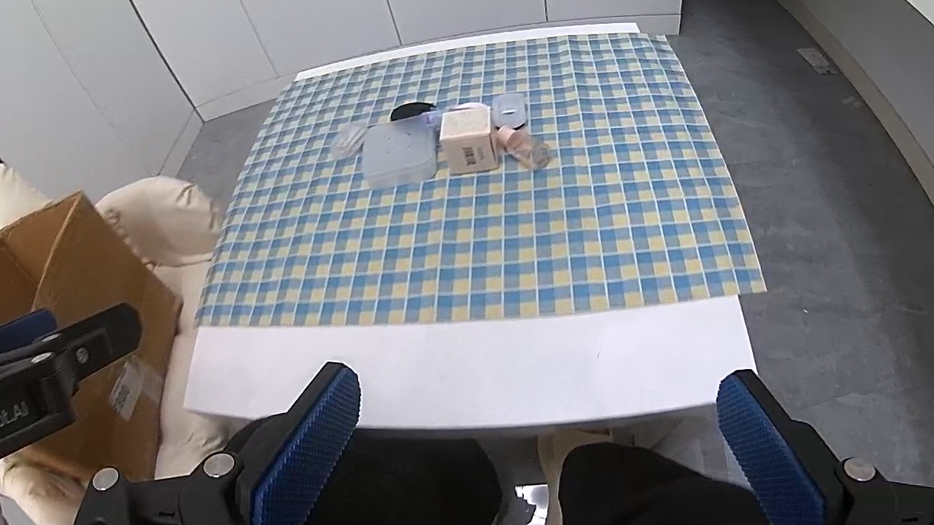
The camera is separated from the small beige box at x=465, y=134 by 432mm.
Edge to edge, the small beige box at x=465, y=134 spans 51mm.
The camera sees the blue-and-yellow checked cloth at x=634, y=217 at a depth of 421mm.
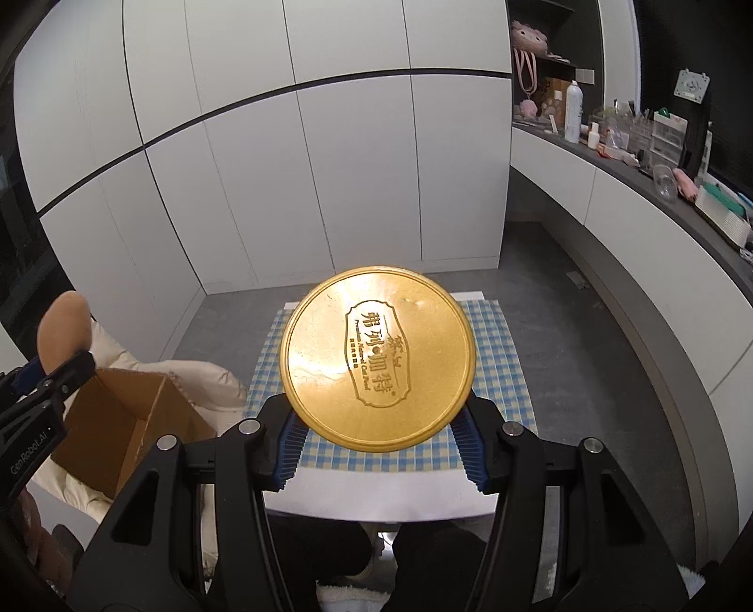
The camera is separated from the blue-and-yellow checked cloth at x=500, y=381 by 536mm.
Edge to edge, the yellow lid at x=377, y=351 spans 59mm.
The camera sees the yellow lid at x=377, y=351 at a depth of 85mm.
